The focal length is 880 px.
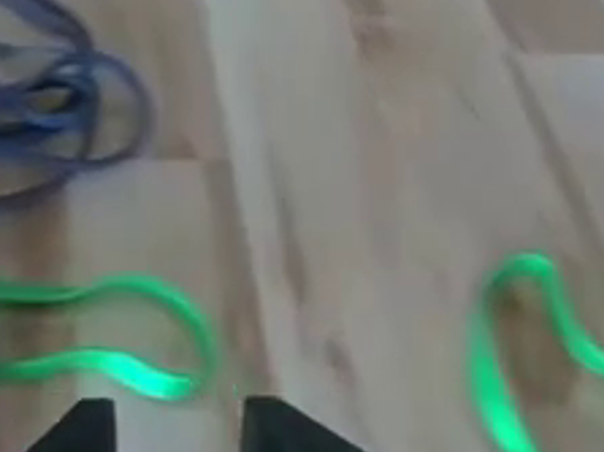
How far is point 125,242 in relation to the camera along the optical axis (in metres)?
0.21

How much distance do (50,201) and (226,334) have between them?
0.181 ft

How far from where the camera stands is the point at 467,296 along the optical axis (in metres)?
0.23

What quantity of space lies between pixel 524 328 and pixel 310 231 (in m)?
0.06

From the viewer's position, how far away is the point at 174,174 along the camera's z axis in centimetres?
22.7

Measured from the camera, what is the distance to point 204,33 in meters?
0.26

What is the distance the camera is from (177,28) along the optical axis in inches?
10.22

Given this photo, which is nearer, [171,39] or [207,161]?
[207,161]

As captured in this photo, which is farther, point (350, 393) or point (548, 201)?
point (548, 201)

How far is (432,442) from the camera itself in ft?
0.66

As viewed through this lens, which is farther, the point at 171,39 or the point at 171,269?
the point at 171,39

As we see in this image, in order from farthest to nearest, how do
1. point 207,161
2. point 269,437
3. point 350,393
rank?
point 207,161, point 350,393, point 269,437

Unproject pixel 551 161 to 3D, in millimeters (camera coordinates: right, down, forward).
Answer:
(66, -17, 262)

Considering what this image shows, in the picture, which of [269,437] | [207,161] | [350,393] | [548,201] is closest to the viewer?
[269,437]

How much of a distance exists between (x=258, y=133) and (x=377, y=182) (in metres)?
0.03

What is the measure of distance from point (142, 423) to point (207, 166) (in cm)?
7.5

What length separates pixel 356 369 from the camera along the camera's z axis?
0.21 m

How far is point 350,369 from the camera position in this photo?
0.20 meters

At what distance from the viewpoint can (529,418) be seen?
21.0cm

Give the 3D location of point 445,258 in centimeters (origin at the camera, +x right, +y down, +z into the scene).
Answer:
(3.4, 0.9, 23.2)

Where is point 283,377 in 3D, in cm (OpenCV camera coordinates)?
(-0.5, 3.4, 19.9)

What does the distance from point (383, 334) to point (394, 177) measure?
5.0cm

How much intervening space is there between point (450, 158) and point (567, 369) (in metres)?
0.07
